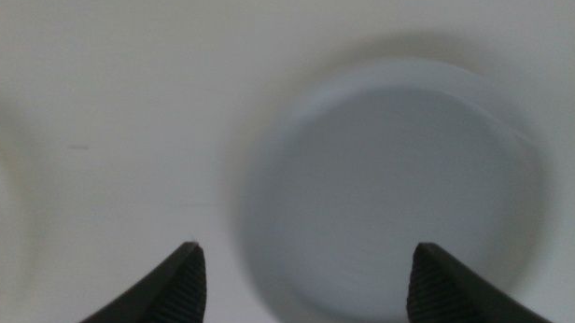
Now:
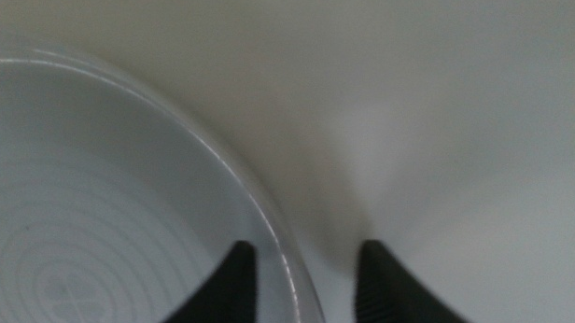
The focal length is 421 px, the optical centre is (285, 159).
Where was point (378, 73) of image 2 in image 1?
[550, 108]
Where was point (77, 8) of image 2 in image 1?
[407, 50]
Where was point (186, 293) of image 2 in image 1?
on the gripper
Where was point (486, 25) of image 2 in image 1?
out of view
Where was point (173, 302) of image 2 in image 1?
on the gripper
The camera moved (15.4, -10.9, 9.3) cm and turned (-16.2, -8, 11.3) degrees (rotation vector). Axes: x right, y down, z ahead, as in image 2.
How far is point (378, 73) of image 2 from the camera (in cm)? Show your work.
In image 1: (550, 108)
Lens distortion: small
Corrected for the turn = (550, 108) rotated by (16.2, 8, -11.3) degrees = (643, -106)
Parallax in x = 643 − 378 = 265 px
Pixels from centre = 643 − 285 = 358 px
Depth = (focal length × move right − pixels from centre × move ahead) / parallax = (421 × 15.4 − 358 × 9.3) / 265 = (6483.4 − 3329.4) / 265 = 3154 / 265 = 11.9 cm
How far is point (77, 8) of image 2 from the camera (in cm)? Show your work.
In image 1: (407, 50)
Lens distortion: small
Corrected for the turn = (407, 50) rotated by (16.2, 8, -11.3) degrees = (454, -135)
Parallax in x = 454 − 77 = 377 px
Pixels from centre = 454 − 285 = 169 px
Depth = (focal length × move right − pixels from centre × move ahead) / parallax = (421 × 15.4 − 169 × 9.3) / 377 = (6483.4 − 1571.7) / 377 = 4911.7 / 377 = 13.0 cm
